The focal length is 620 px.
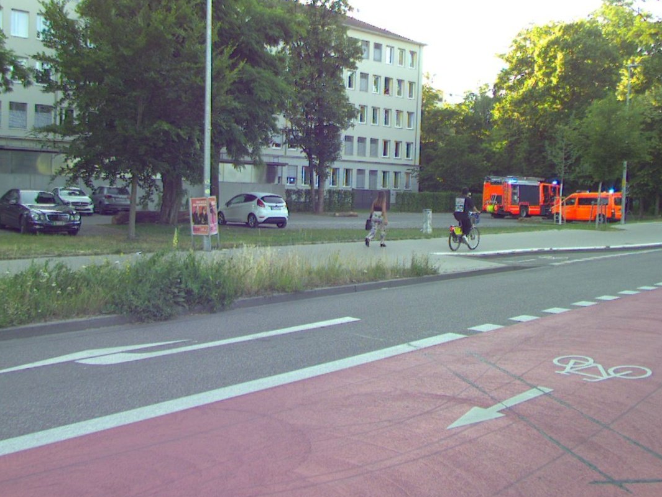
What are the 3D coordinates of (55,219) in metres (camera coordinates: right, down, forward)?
(-8.61, -0.84, 18.33)

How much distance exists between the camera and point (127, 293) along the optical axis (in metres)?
7.81

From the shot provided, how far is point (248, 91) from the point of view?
23504 mm

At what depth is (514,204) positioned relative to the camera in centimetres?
4882

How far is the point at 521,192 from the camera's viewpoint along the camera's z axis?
4953 cm

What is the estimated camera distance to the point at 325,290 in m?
10.3

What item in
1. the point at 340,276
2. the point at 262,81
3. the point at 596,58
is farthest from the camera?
the point at 596,58

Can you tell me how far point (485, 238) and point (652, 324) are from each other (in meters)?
13.7

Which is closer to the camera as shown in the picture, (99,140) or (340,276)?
(340,276)

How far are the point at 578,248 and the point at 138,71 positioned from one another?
14.9m

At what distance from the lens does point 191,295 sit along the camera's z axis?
8.46 metres

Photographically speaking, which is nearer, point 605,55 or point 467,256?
point 467,256

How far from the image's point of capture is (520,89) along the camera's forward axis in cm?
6397

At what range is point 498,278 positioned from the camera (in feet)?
42.2

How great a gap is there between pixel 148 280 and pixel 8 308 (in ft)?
5.46

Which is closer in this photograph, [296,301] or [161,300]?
[161,300]

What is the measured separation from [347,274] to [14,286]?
230 inches

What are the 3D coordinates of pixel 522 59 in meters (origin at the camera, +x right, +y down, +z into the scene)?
(20.90, -20.15, 70.23)

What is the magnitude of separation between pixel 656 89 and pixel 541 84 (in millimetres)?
13617

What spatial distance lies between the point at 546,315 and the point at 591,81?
56.6 meters

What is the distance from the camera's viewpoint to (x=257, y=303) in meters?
9.18

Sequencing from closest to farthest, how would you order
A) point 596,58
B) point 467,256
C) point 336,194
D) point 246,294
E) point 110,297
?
point 110,297
point 246,294
point 467,256
point 336,194
point 596,58

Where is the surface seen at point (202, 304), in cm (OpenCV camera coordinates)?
(-179, 75, 851)
